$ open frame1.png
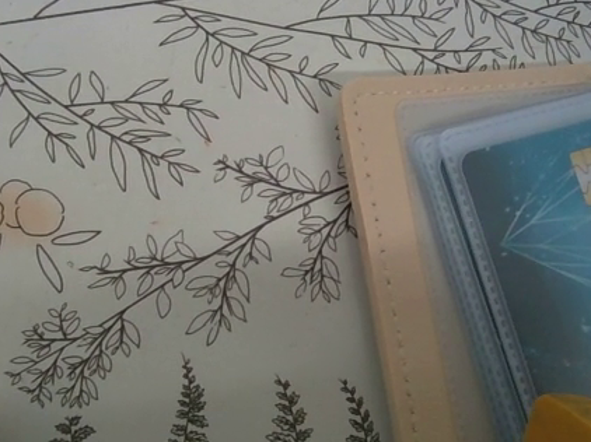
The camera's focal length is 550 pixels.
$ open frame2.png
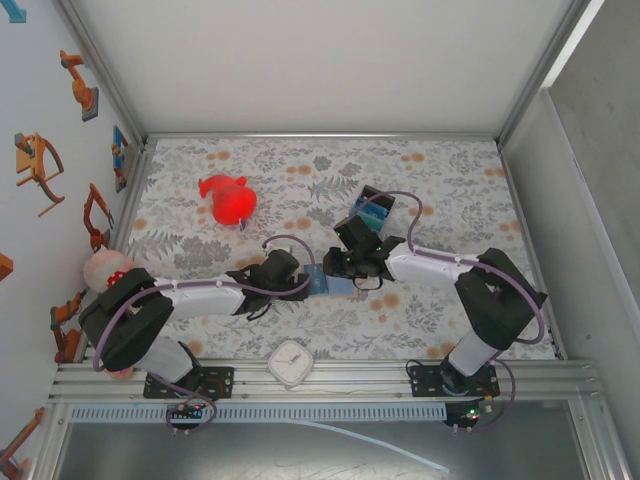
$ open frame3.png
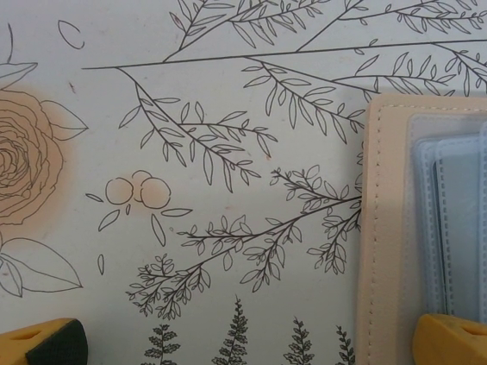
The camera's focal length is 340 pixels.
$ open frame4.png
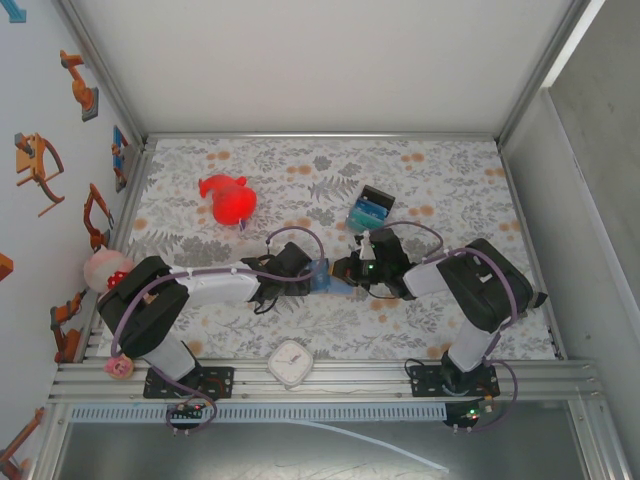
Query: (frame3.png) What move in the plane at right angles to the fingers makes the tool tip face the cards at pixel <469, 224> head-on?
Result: right 6.3 centimetres, then up 2.6 centimetres
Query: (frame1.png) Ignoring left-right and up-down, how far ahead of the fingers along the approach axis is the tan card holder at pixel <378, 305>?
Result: about 1.9 centimetres
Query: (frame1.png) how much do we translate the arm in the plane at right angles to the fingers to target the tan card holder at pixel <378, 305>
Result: right 2.4 centimetres, then up 1.2 centimetres
